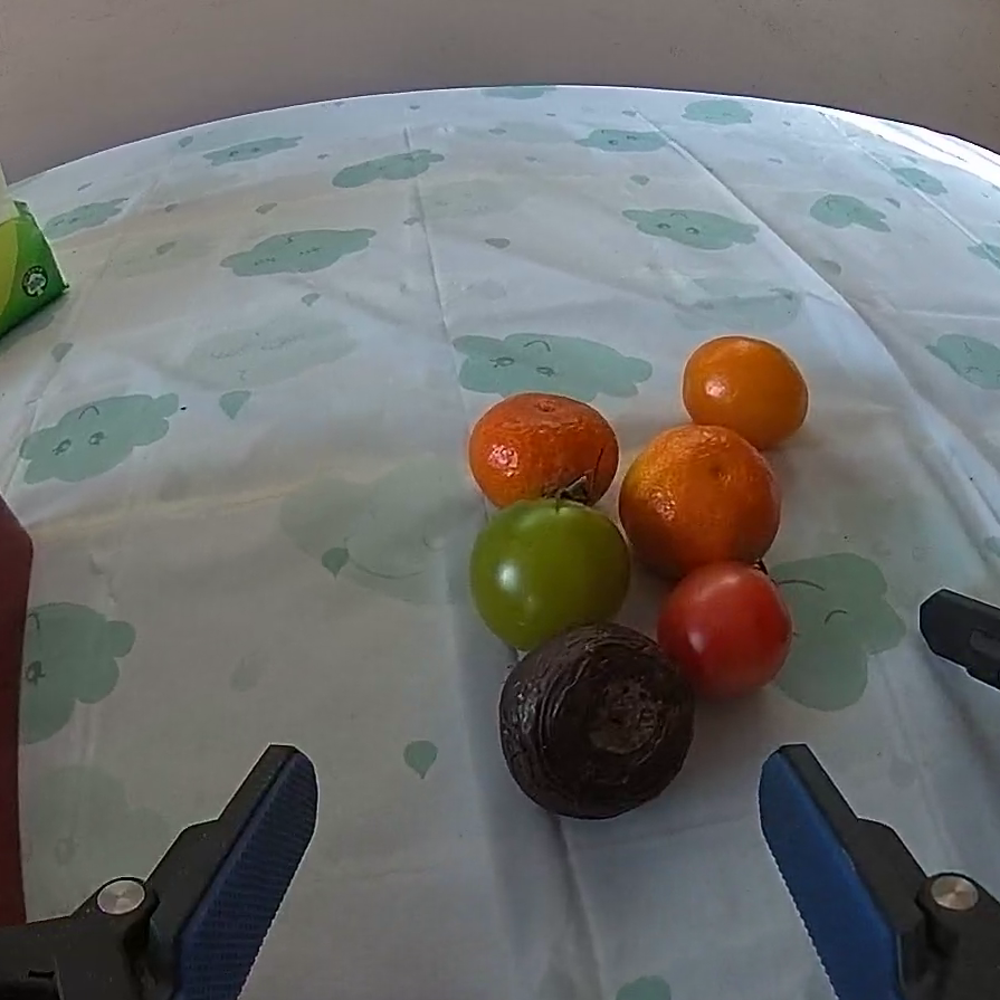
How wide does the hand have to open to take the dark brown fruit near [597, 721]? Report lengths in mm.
40 mm
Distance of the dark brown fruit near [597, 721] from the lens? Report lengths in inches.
5.1 in
